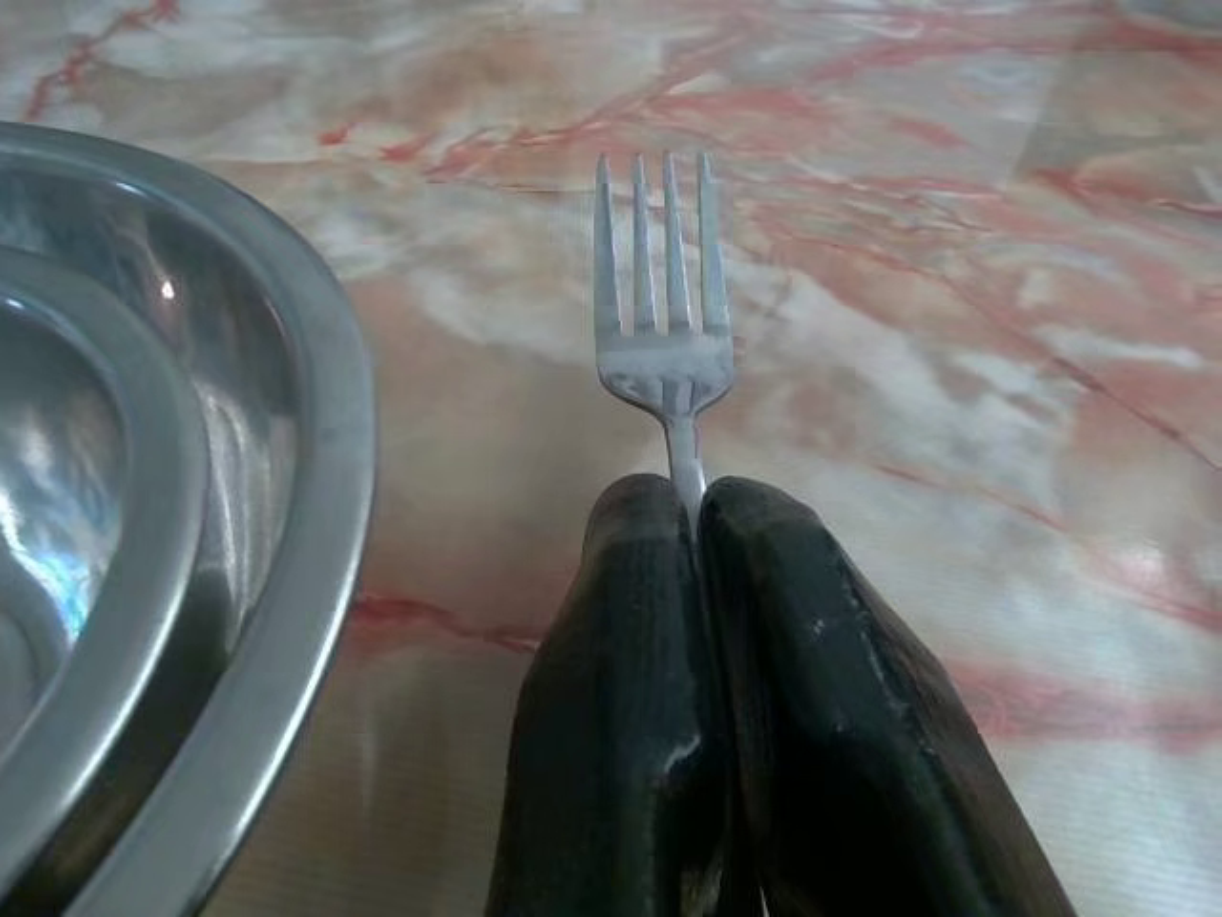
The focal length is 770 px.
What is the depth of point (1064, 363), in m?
0.172
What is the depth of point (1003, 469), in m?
0.147
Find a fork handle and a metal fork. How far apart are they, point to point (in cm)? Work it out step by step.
Fork handle: pixel (680, 428), depth ≈ 12.5 cm
Metal fork: pixel (676, 371), depth ≈ 13.3 cm
Difference across the image ≈ 1.0 cm
Depth difference = 13.3 − 12.5 = 0.8 cm
Straight-line distance = √(difference across the image² + depth difference²) = √(1.0² + 0.8²) = 1.3 cm
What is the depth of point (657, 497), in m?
0.096
